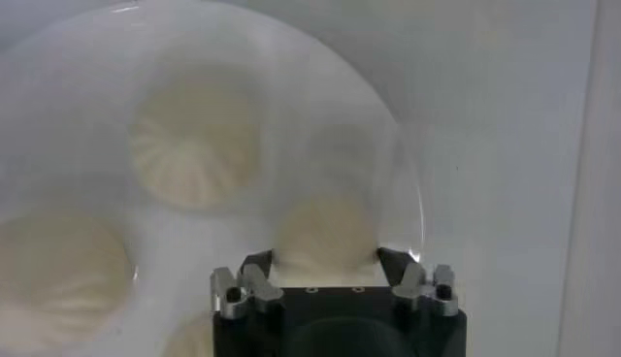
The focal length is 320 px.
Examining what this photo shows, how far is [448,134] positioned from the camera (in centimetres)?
27.8

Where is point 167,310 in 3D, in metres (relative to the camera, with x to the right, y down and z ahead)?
(-0.100, 0.087, 0.218)

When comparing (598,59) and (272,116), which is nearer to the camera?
(272,116)

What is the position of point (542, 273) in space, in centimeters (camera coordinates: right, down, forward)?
(23.2, 8.9, 32.0)

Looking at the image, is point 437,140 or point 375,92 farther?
point 437,140

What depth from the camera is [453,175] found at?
0.282 m

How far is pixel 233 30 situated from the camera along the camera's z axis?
0.201 meters

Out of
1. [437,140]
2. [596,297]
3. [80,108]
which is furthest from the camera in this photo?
[596,297]

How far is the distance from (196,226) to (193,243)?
0.038ft

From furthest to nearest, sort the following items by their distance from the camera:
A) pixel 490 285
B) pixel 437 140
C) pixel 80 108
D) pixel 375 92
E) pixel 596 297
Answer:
pixel 596 297 → pixel 490 285 → pixel 437 140 → pixel 375 92 → pixel 80 108

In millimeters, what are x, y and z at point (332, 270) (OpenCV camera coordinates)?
(15, 64, 238)

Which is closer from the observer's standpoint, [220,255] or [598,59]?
[220,255]

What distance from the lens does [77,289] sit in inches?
7.75

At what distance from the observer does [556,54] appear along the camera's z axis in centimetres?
30.5

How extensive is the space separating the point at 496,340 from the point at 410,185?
195mm

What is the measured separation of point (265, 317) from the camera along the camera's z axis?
14.6 centimetres

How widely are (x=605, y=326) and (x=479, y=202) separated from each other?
223 mm

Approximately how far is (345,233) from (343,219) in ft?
0.034

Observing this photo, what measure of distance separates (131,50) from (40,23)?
0.197 feet

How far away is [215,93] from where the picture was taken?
0.699ft

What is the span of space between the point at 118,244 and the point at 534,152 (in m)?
0.361

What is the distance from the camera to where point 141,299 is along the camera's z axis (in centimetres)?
21.3

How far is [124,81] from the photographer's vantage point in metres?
0.195
